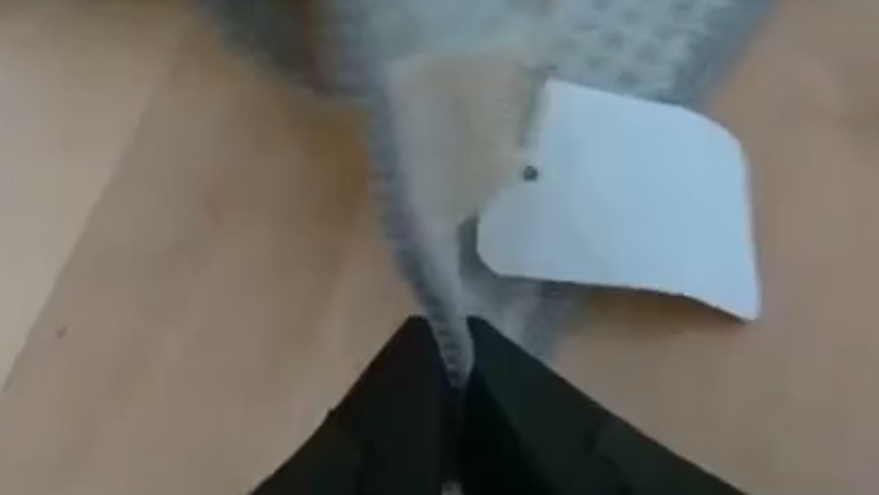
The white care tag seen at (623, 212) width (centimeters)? 3.9 centimeters
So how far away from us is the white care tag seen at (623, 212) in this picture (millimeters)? 128 millimeters
